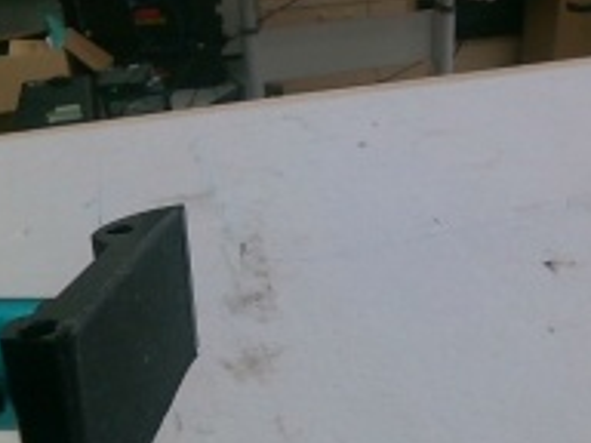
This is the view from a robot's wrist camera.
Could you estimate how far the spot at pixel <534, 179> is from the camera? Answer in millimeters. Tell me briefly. About 329 mm.
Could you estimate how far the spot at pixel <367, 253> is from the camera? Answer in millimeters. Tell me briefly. About 279 mm.
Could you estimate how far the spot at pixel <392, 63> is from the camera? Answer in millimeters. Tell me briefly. About 2015 mm.
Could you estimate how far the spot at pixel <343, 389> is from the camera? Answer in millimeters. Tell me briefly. About 208 mm.
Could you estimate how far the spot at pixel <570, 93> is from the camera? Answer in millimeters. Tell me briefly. About 444 mm.
